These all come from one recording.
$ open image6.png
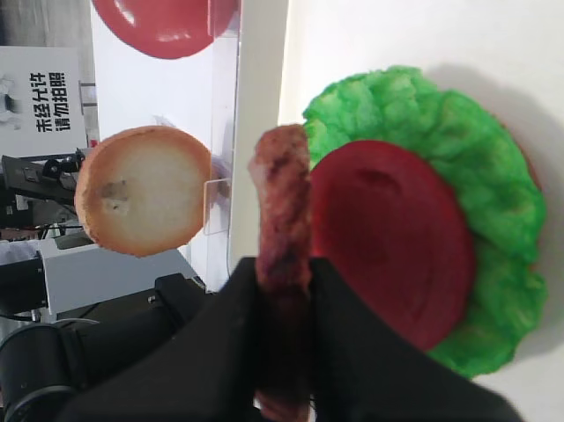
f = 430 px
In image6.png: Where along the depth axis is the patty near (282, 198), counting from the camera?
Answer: 101 mm
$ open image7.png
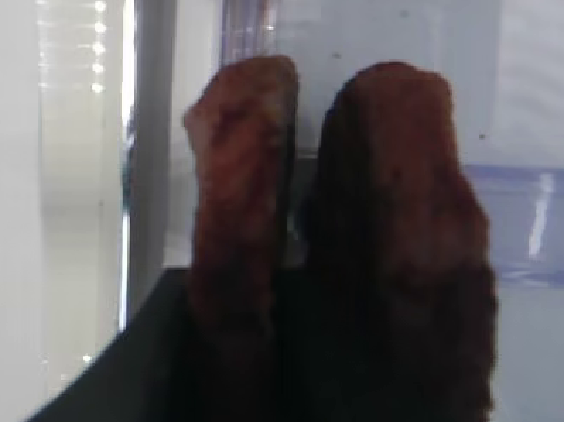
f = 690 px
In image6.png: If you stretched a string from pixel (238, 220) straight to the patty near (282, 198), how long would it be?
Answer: 175 mm
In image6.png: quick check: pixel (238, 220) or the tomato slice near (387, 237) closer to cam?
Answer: the tomato slice near (387, 237)
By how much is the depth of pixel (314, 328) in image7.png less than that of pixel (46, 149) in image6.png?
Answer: 2788 mm
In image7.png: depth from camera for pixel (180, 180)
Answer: 187 mm
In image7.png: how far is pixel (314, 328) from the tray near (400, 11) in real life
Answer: 111 mm
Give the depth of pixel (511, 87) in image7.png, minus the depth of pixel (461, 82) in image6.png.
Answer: 37 mm
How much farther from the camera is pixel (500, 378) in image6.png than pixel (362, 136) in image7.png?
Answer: 33 mm
